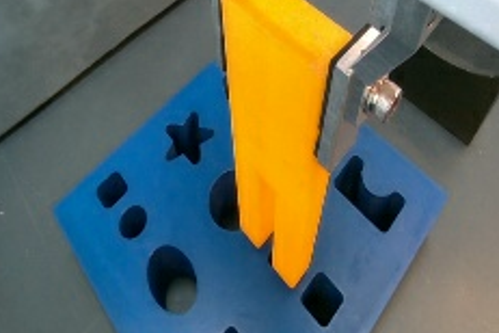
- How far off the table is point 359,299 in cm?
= 4.8
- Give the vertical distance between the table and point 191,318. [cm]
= 4.8
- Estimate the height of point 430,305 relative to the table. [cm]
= 0.0
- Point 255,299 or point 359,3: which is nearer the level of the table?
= point 359,3
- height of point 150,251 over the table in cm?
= 4.8
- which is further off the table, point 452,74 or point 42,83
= point 452,74
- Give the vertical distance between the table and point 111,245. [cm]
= 4.8
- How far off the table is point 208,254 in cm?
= 4.8
